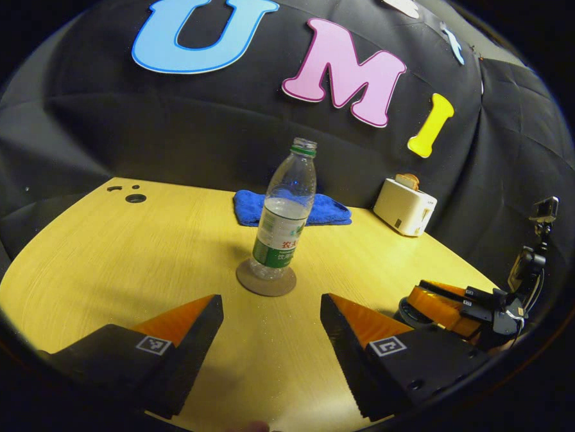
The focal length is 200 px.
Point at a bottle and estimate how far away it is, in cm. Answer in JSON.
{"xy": [291, 189], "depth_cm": 24.0}
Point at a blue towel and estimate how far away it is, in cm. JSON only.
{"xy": [328, 214], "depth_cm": 58.2}
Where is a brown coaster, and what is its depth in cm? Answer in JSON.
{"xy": [271, 288], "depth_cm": 29.1}
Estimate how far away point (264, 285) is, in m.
0.29
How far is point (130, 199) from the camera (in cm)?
44.4
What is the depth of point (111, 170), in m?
0.50
